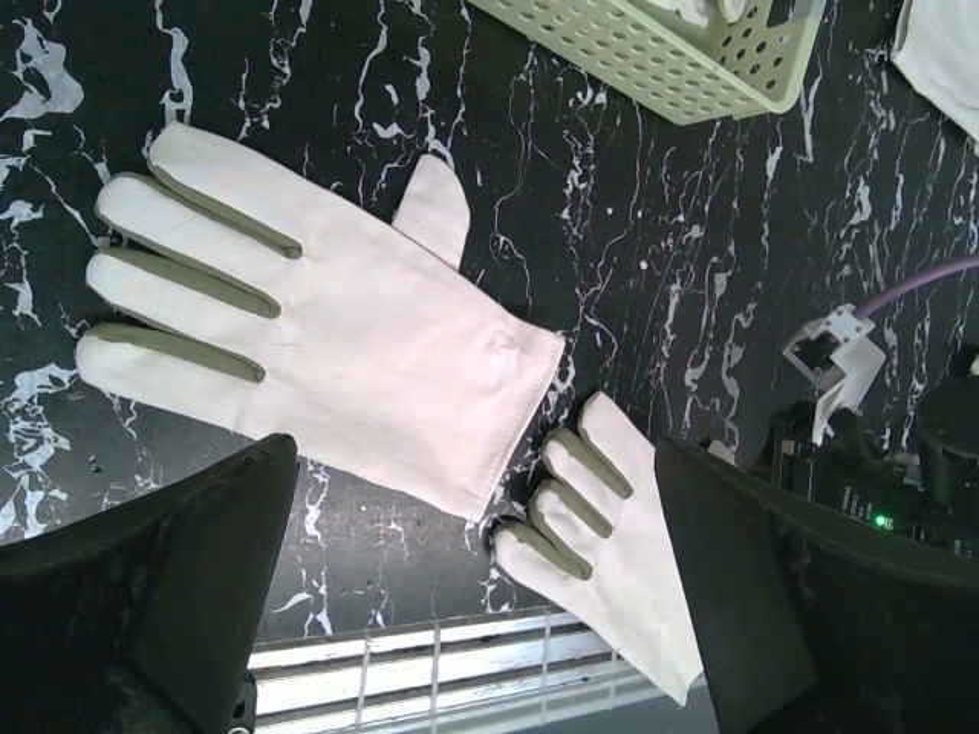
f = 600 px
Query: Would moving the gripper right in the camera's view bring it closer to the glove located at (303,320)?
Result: no
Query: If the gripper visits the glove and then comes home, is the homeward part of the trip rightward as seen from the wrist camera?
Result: yes
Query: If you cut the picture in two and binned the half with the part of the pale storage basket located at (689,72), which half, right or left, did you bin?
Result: right
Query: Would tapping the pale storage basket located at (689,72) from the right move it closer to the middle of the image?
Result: yes
